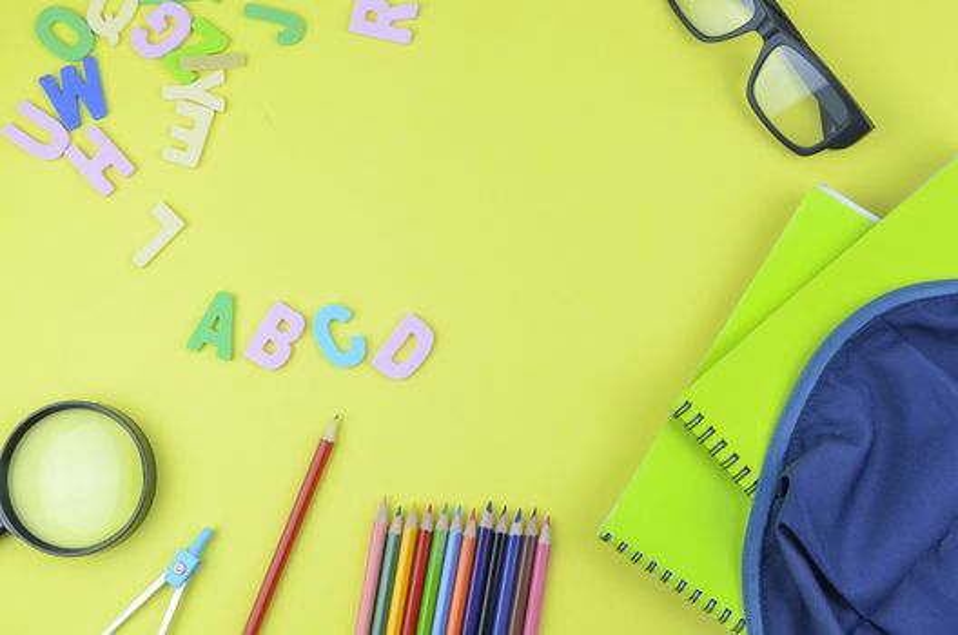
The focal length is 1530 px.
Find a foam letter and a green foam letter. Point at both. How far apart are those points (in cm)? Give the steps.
Foam letter: pixel (77, 93), depth ≈ 69.5 cm
Green foam letter: pixel (216, 327), depth ≈ 67.9 cm
Difference in the image plane ≈ 12.5 cm
Depth difference = 69.5 − 67.9 = 1.6 cm
Distance = √(difference in the image plane² + depth difference²) = √(12.5² + 1.6²) = 12.6 cm
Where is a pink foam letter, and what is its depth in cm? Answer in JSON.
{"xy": [100, 160], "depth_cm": 68.9}
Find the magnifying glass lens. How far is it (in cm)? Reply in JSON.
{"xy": [75, 478], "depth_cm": 65.8}
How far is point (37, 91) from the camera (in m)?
0.699
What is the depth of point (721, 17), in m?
0.664
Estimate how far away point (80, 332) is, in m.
0.683
